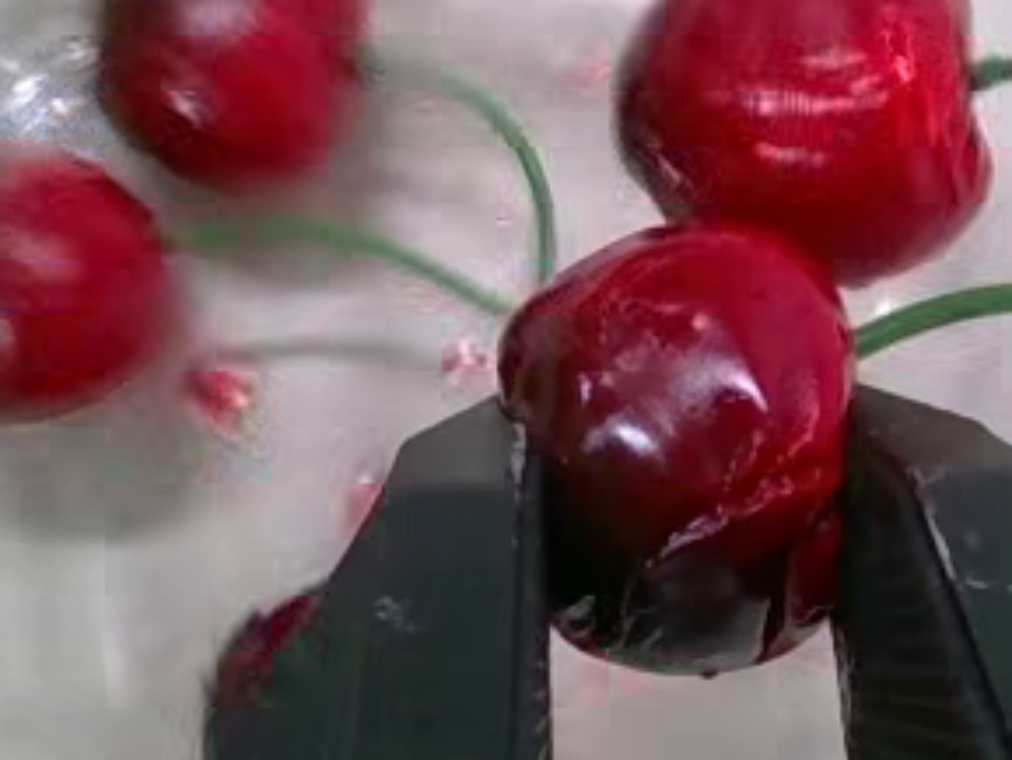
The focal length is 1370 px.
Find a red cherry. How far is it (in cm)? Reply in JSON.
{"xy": [789, 89], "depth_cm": 9.4}
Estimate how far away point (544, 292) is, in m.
0.095
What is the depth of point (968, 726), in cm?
6.4
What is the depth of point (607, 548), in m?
0.086
